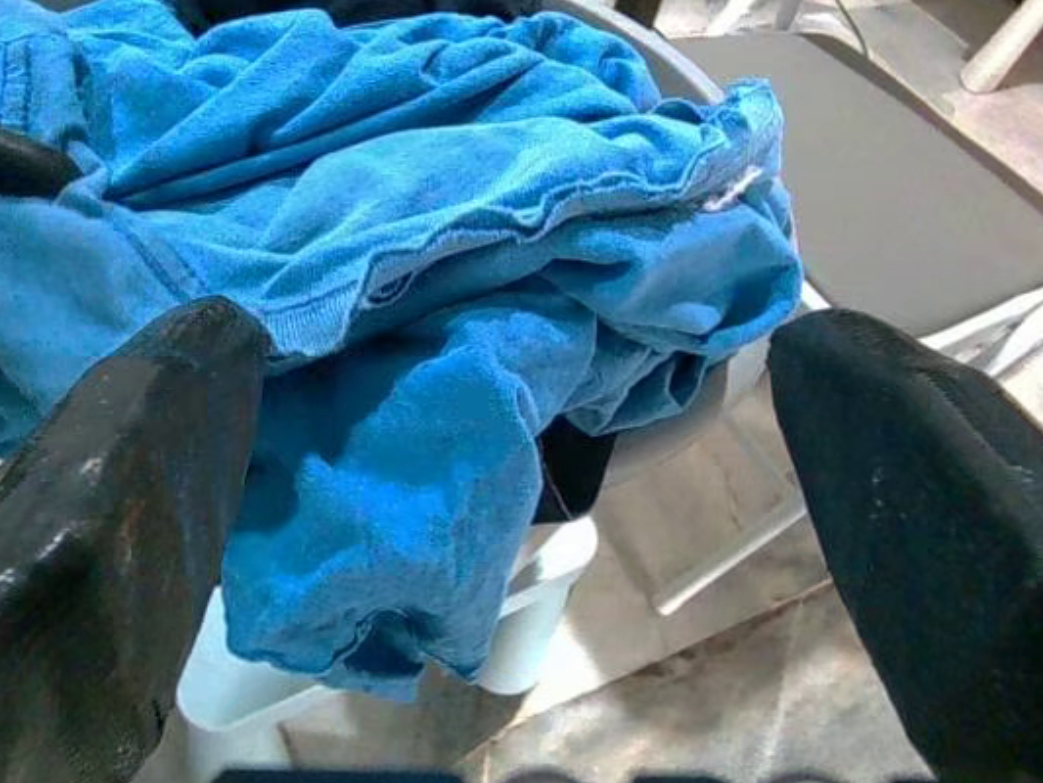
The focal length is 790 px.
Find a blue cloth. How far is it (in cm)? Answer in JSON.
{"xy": [482, 237], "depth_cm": 16.7}
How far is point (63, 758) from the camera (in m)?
0.06
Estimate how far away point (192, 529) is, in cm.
7.9
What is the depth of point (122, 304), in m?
0.17
